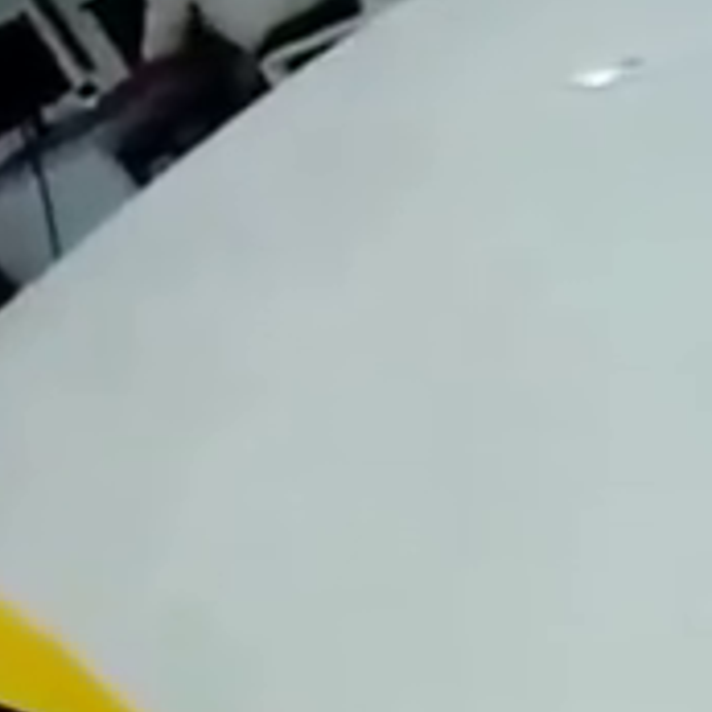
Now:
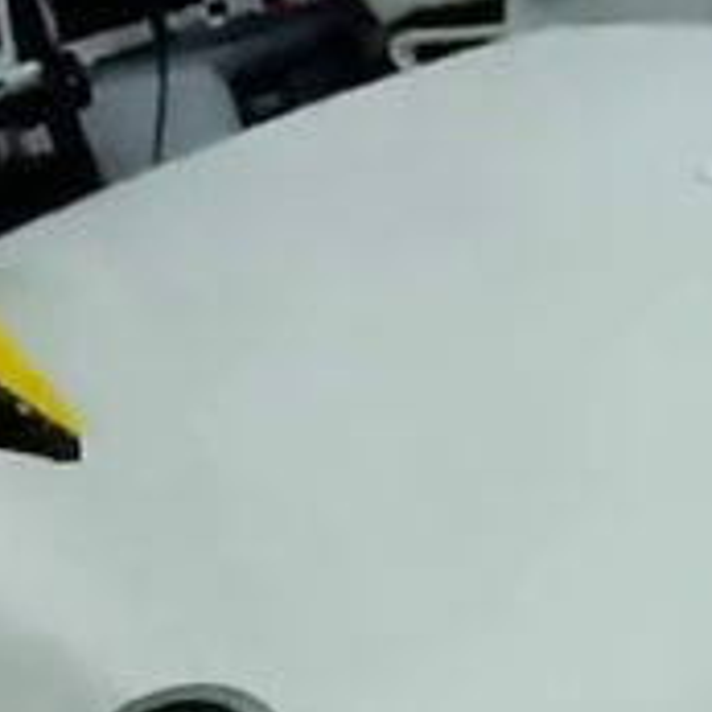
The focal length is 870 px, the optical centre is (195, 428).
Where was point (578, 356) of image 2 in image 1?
[493, 309]
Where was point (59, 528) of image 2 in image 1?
hidden
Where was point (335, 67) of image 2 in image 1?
[213, 108]
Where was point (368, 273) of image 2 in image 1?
[274, 297]
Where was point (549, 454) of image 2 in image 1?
[487, 416]
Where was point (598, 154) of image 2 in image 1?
[469, 107]
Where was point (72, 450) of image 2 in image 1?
moved
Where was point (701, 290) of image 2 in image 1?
[599, 202]
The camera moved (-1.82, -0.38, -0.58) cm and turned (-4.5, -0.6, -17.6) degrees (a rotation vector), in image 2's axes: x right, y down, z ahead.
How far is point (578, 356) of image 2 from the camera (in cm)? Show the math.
Match in image 1: (493, 309)
Lens distortion: too large to triangulate
Depth ≈ 26.7 cm
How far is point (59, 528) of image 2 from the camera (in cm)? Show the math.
Match in image 1: hidden, so can't triangulate
Depth ≈ 26.3 cm
